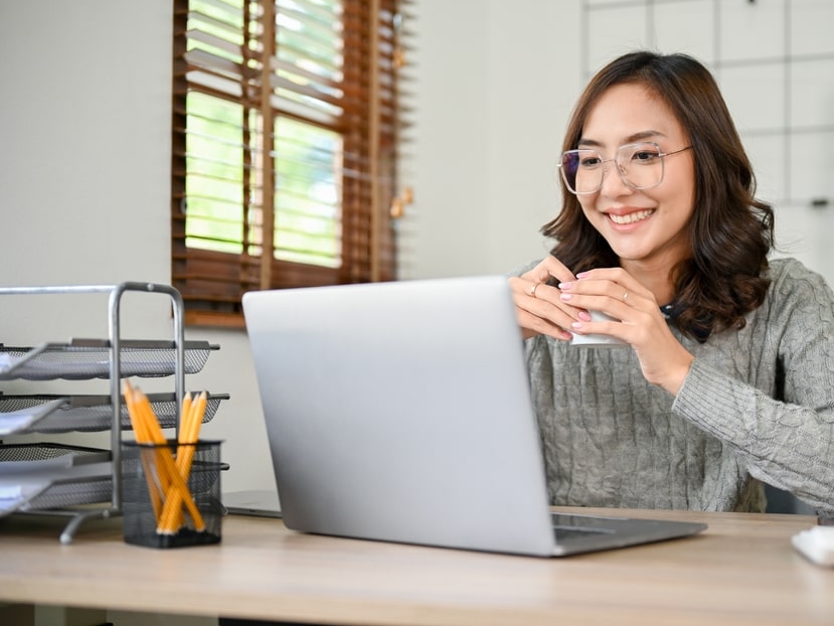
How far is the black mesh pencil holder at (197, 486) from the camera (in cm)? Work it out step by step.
Edges: (200, 440), (200, 545)
True size ~ 9.6 cm
Size in the image = 545 - 440 = 105 px
Focal length ~ 1040 px
Depth = focal length * true size / size in the image = 1040 * 9.6 / 105 = 95.1 cm
